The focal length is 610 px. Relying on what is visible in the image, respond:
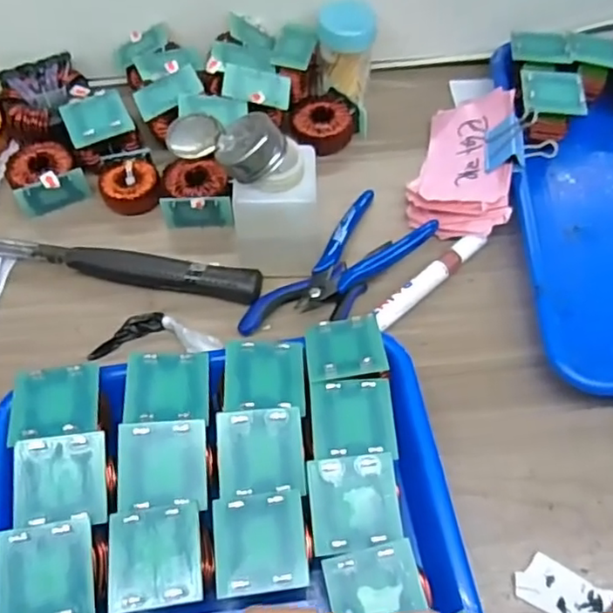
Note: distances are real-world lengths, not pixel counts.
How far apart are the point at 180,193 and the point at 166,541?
0.822ft

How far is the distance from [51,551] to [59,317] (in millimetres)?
175

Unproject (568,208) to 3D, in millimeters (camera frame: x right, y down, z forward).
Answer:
(203, -75, 468)

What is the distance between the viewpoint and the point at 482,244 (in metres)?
0.44

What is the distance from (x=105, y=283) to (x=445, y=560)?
0.29 meters

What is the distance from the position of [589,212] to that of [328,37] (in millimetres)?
247

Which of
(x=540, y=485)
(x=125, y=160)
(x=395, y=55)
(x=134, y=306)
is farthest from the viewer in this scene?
(x=395, y=55)

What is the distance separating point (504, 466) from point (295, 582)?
0.507ft

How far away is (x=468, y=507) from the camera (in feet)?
1.18

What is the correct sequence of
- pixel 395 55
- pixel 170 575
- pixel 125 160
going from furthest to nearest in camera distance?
pixel 395 55 > pixel 125 160 > pixel 170 575

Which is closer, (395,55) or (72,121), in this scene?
(72,121)

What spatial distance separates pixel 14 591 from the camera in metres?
0.29

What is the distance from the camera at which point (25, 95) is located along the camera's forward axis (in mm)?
488

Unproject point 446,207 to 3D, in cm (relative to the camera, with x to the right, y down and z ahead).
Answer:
(10.3, -7.2, 44.5)

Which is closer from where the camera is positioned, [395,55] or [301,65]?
[301,65]

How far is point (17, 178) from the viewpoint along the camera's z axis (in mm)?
462

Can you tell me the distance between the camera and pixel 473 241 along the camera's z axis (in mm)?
439

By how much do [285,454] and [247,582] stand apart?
65 millimetres

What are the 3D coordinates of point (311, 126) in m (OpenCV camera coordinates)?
(0.005, -0.143, 0.489)

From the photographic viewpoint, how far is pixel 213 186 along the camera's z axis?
44.9 cm

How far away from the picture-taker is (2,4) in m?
0.48

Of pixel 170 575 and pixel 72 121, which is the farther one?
pixel 72 121

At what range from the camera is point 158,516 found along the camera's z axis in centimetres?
30.8
